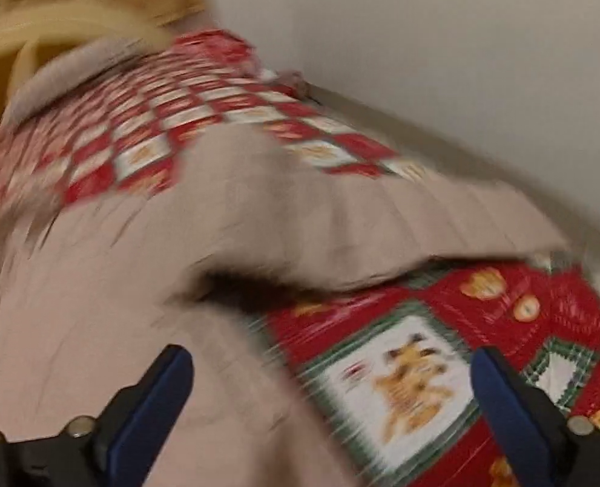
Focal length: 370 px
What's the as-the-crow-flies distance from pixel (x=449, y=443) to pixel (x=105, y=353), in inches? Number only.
8.7
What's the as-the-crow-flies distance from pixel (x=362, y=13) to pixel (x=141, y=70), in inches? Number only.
34.6
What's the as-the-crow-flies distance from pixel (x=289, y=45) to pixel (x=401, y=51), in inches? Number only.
31.7
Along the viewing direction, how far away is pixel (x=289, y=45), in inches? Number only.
70.9
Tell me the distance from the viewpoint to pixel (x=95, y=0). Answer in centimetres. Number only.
117.1
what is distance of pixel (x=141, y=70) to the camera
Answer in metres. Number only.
1.071
